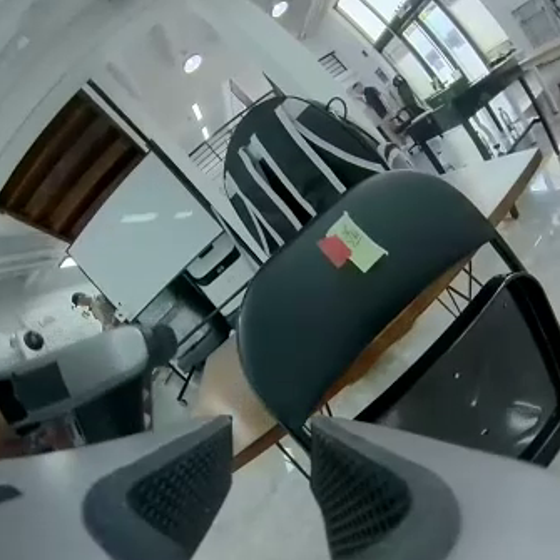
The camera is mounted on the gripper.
| the backrest located at (x=308, y=315) distance from viewpoint | 0.338 metres |
| width across the backrest located at (x=308, y=315) | 0.178 metres |
